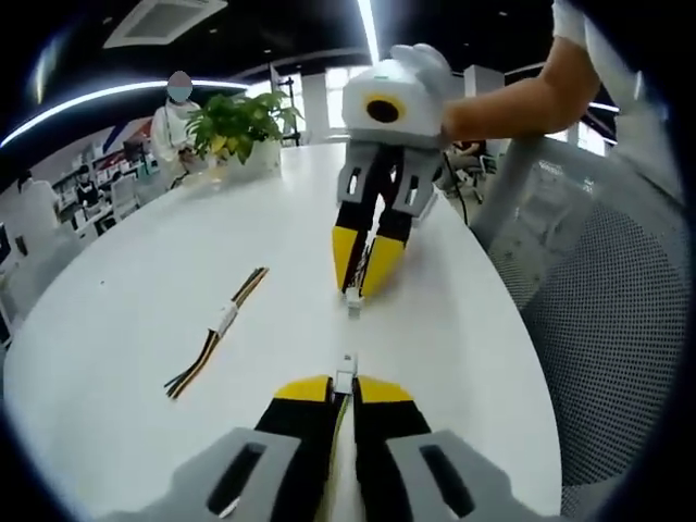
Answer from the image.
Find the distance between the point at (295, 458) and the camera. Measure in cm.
I'd say 4.5cm.
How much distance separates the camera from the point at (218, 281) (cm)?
Roughly 22.3cm from the viewpoint.
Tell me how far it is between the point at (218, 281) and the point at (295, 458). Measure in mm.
221mm
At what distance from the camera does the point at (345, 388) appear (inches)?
Roughly 4.6in.
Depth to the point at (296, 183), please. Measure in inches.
That's 21.4in.
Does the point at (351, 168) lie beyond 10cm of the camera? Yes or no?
Yes
